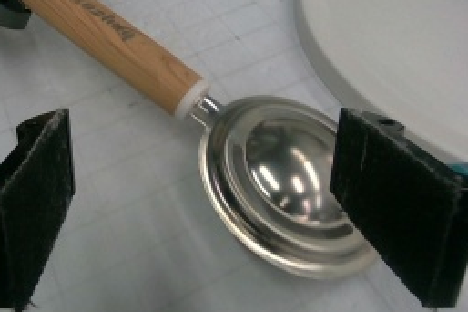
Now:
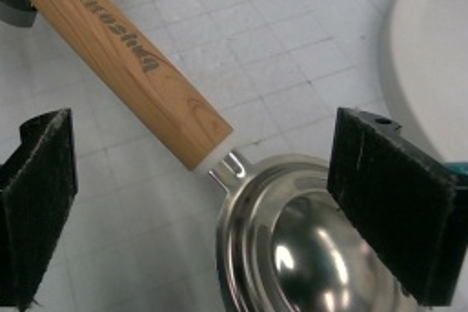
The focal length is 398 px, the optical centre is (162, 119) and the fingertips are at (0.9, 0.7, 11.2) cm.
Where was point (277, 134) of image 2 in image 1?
[212, 80]
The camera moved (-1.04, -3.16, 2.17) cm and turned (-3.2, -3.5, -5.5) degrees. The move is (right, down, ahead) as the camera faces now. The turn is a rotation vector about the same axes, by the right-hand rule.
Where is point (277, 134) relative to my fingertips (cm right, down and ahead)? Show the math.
In image 1: (212, 80)
Lens distortion: small
With the camera's turn undone = (212, 80) rotated by (3.2, 3.5, 5.5) degrees = (242, 63)
Disparity in y = 63 - 134 = -71 px
Pixels from centre = 63 - 119 = -56 px
Depth = (focal length × move down - pixels from centre × move ahead) / disparity = (398 × (-3.16) - (-56) × 2.17) / (-71) = (-1257.68 - (-121.52)) / (-71) = -1136.16 / (-71) = 16.0 cm
Right of the camera = (x - centre x) × depth / focal length = (277 - 162) × 16.0 / 398 = 4.6 cm
Down from the camera = (y - centre y) × depth / focal length = (134 - 119) × 16.0 / 398 = 0.6 cm
From the fingertips = (right, down, depth) - fingertips = (4.6, 0.6, 16.0) - (0.9, 0.7, 11.2) = (3.7, -0.1, 4.8) cm
If I closed now, would that point be between the fingertips? no
